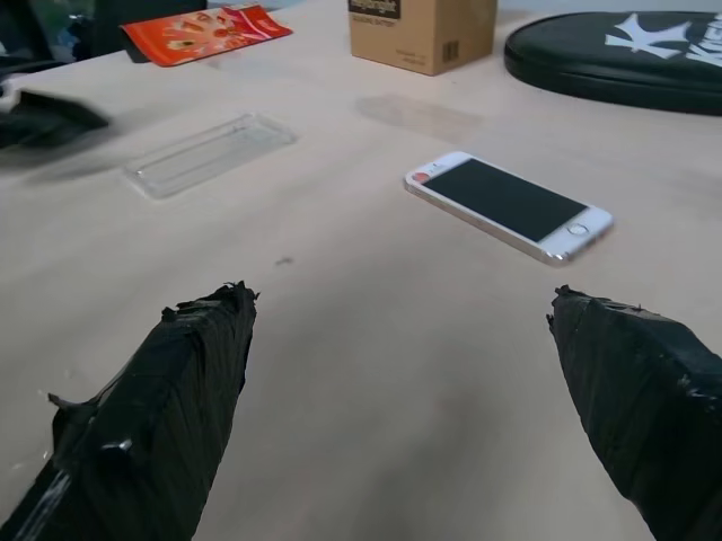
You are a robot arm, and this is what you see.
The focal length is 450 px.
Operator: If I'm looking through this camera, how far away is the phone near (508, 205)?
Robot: ~25.4 centimetres.
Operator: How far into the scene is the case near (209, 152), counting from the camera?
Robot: ~35.3 centimetres.
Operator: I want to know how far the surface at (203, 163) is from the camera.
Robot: ~33.9 centimetres.
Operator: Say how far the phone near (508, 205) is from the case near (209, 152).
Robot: ~23.3 centimetres.
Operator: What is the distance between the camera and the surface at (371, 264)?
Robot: ~23.0 centimetres.
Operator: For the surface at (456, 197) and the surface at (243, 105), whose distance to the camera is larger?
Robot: The surface at (243, 105).
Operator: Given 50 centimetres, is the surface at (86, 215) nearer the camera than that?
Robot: Yep.
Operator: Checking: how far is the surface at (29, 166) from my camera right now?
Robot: ~36.3 centimetres.
